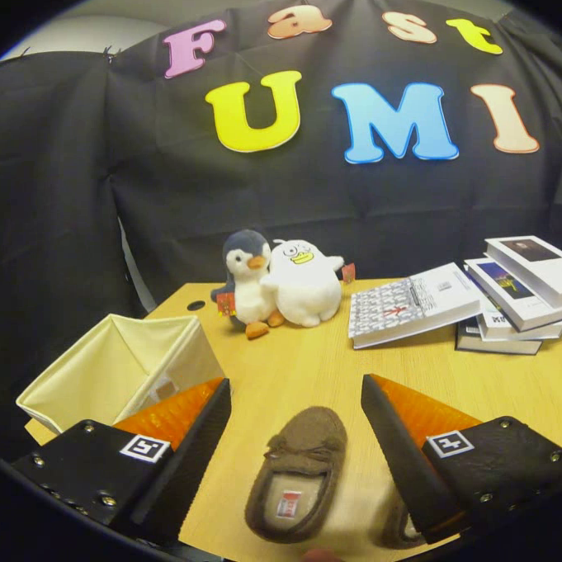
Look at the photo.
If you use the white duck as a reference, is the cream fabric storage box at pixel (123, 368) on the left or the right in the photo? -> left
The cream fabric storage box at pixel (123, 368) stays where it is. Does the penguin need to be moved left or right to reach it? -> left
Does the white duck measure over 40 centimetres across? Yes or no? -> no
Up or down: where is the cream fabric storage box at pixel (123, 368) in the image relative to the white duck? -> down
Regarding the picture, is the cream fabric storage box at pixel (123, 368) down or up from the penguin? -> down
